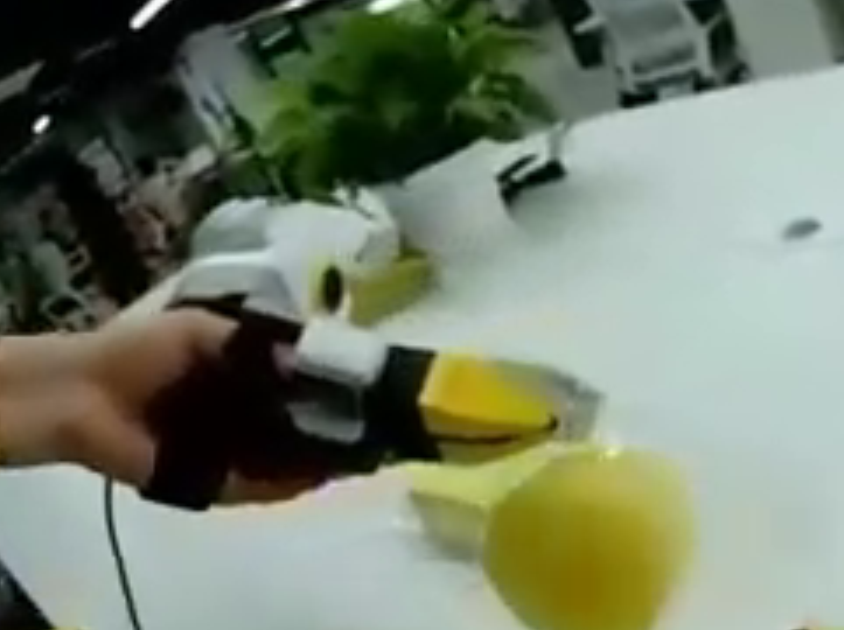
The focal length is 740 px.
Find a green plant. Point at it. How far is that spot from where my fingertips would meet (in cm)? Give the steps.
Where the fingertips would meet: pixel (501, 622), depth ~ 12.8 cm
Green plant: pixel (407, 85), depth ~ 81.3 cm
Ahead = object depth - fingertip depth = 81.3 - 12.8 = 68.5 cm
Right of the fingertips ~ -4.8 cm
Down from the fingertips ~ -32.3 cm
Distance = sqrt(ahead**2 + right**2 + down**2) = sqrt(68.5**2 + (-4.8)**2 + (-32.3)**2) = 75.9 cm
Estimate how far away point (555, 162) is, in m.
1.062
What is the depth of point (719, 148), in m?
0.885
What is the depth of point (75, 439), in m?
0.278
